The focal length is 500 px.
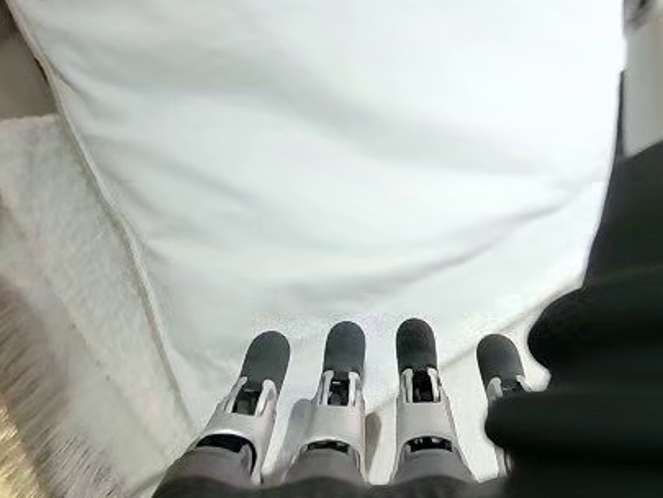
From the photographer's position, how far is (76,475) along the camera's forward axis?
0.302 meters

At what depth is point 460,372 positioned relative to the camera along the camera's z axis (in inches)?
10.99

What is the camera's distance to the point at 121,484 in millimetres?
304

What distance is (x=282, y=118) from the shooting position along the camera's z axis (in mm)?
375

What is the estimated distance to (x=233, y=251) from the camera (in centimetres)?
34.5

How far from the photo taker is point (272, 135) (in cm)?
37.1

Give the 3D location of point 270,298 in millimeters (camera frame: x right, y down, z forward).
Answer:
(-38, 31, 333)

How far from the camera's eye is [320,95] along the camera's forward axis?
0.382 metres

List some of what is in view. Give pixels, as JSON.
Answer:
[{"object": "duvet", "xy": [284, 61]}]

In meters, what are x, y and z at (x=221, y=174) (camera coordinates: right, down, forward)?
(-0.075, -0.053, 0.357)

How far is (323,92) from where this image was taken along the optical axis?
38.2cm
